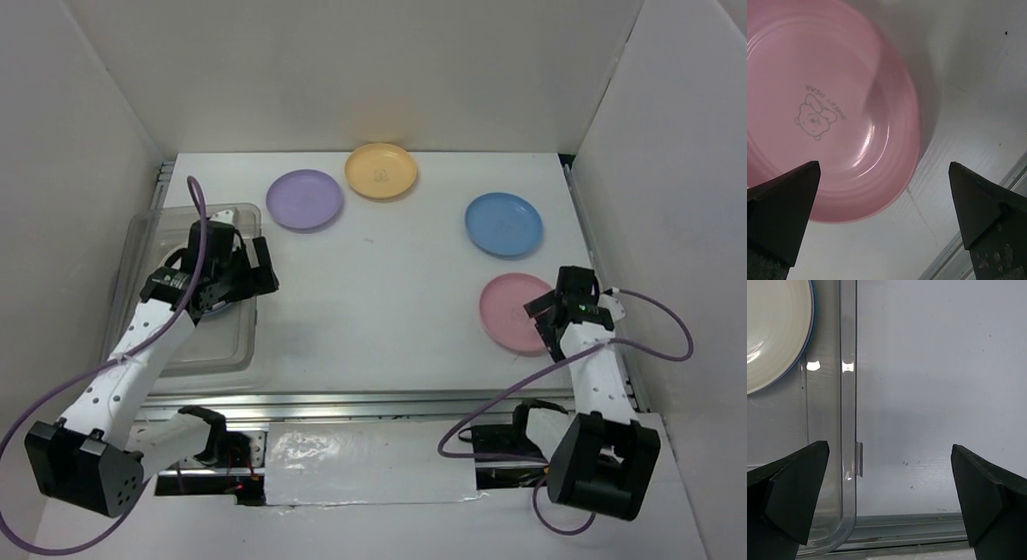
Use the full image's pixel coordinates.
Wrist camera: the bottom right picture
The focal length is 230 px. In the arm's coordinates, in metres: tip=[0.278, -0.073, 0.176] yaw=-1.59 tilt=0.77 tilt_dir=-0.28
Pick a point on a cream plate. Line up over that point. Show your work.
Cream plate: at (752, 332)
Where the gripper would land: (863, 416)
Gap right in the image ≈ -0.125 m
Gap up in the image ≈ 0.101 m
Image right, in the arm's axes = (cos(yaw), sin(yaw)) = (cos(-1.59), sin(-1.59)) = (-0.019, -1.000)
Image up, in the arm's axes = (-sin(yaw), cos(yaw)) = (1.000, -0.019)
Move = gap right × image right + gap up × image up = -0.125 × (-0.019, -1.000) + 0.101 × (1.000, -0.019) = (0.103, 0.123) m
Goal = tip + move = (0.278, -0.073) + (0.103, 0.123) = (0.381, 0.050) m
Distance to move = √(0.103² + 0.123²) = 0.160 m
Already lined up (within 0.02 m)? 0.160 ≥ 0.02, so no
